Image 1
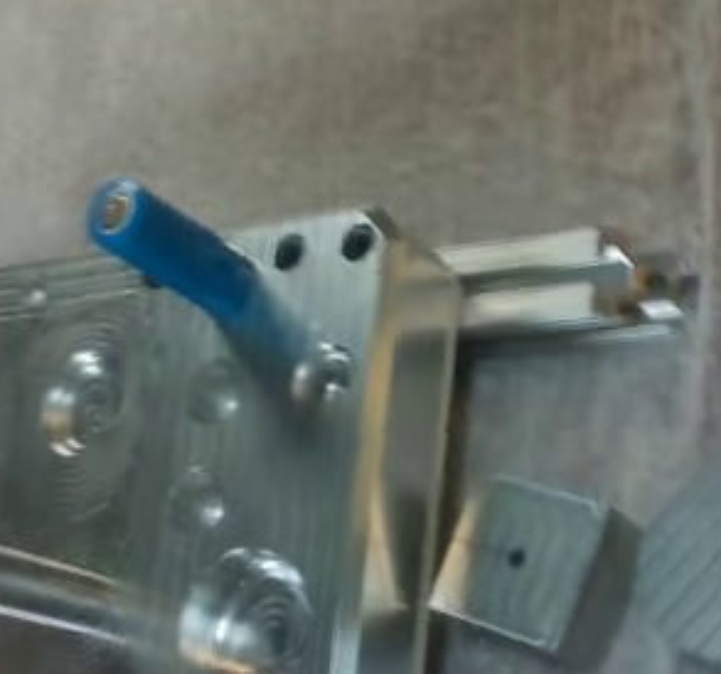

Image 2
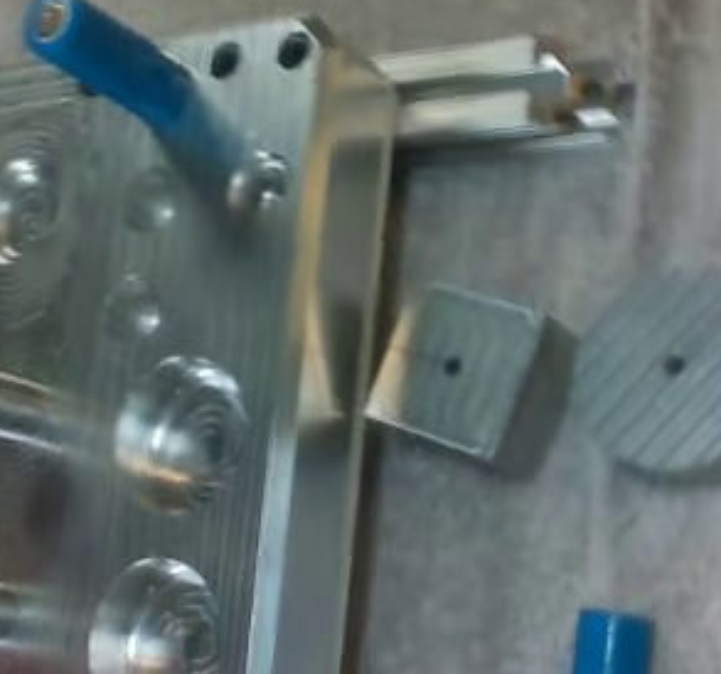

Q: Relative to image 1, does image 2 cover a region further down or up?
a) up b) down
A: b)
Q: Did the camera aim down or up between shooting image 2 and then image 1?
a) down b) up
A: b)
